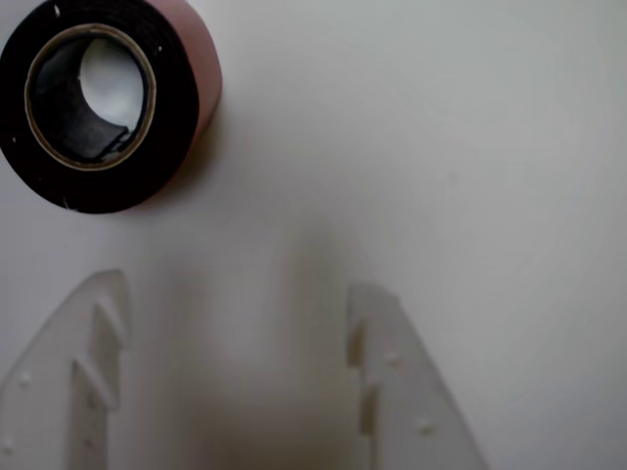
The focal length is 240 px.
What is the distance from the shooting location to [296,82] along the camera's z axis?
110 mm

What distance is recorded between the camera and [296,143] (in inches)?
4.51

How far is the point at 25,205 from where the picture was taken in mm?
117

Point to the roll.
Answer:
(179, 110)
